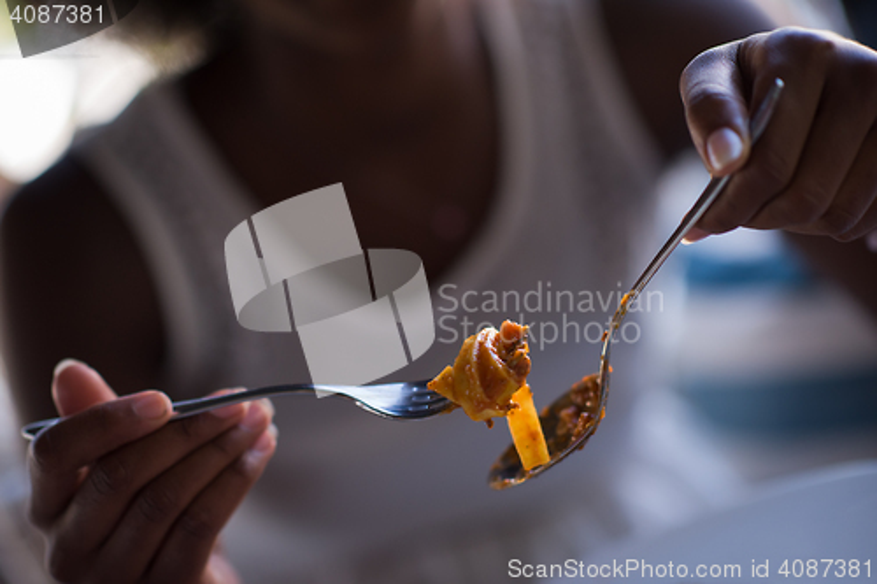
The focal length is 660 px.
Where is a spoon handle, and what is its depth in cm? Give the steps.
Pixel: (709, 192)
Edge pixels: (632, 299), (783, 83)
Span in pixels = sqrt((783 - 632)^2 + (299 - 83)^2) = 264 px
Physical span ≈ 9.1 cm
Depth = focal length * physical span / span in pixels = 660 * 9.1 / 264 = 22.8 cm
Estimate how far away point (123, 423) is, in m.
0.282
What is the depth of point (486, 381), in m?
0.269
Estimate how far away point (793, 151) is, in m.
0.238
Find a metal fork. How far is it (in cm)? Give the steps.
Pixel: (358, 395)
Edge pixels: (21, 430), (446, 398)
Span in pixels = sqrt((446 - 21)^2 + (430 - 398)^2) = 426 px
Physical span ≈ 18.6 cm
Depth = focal length * physical span / span in pixels = 660 * 18.6 / 426 = 28.8 cm
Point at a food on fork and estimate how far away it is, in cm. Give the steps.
Pixel: (497, 386)
Edge pixels: (470, 337), (537, 465)
Span in pixels = sqrt((537 - 470)^2 + (465 - 337)^2) = 144 px
Physical span ≈ 6.0 cm
Depth = focal length * physical span / span in pixels = 660 * 6.0 / 144 = 27.5 cm
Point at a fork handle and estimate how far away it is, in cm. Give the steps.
Pixel: (204, 402)
Edge pixels: (21, 430), (337, 388)
Span in pixels = sqrt((337 - 21)^2 + (430 - 388)^2) = 319 px
Physical span ≈ 14.0 cm
Depth = focal length * physical span / span in pixels = 660 * 14.0 / 319 = 29.0 cm
